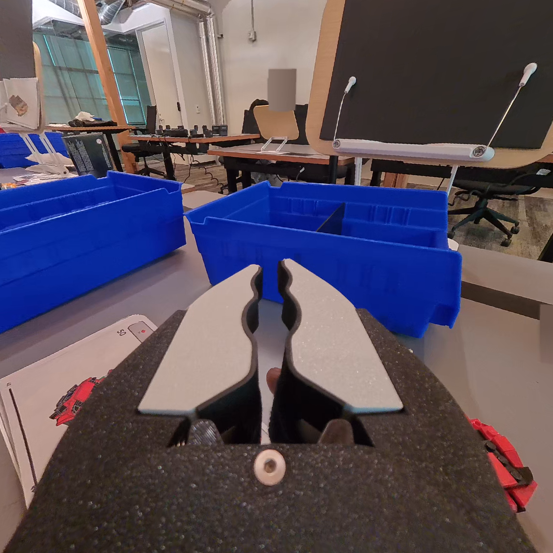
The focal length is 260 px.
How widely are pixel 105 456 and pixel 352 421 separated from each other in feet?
0.178

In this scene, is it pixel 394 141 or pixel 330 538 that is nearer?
pixel 330 538

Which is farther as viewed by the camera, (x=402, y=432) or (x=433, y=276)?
(x=433, y=276)

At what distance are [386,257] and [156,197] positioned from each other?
316 millimetres

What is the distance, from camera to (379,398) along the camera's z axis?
6.5 cm

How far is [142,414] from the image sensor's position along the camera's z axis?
61 mm

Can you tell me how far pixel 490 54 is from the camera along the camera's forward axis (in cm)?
32.1

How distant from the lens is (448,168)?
4.510 ft

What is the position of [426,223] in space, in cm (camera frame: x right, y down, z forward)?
(21.7, -7.6, 38.6)

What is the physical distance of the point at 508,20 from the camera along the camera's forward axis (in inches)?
12.18

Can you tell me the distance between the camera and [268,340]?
27.4 cm

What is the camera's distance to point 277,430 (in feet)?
0.615

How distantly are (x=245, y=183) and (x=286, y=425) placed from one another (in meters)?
2.572

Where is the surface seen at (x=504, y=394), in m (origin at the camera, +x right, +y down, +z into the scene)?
(0.191, 0.100, 0.220)

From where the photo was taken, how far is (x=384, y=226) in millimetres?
409

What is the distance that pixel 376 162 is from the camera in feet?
5.082

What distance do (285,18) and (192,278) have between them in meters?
5.591

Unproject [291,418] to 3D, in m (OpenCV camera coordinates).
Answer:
(0.011, 0.103, 0.186)

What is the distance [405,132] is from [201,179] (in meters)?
4.783

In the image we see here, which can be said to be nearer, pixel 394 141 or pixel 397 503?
pixel 397 503

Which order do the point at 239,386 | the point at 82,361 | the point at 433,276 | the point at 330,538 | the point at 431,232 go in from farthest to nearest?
the point at 431,232, the point at 82,361, the point at 433,276, the point at 239,386, the point at 330,538

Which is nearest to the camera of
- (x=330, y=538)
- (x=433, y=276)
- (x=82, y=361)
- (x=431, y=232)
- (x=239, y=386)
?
(x=330, y=538)

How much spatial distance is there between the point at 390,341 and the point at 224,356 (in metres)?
0.051
